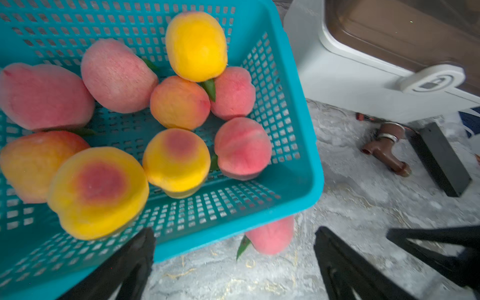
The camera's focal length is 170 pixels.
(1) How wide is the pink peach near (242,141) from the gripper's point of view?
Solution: about 2.8 inches
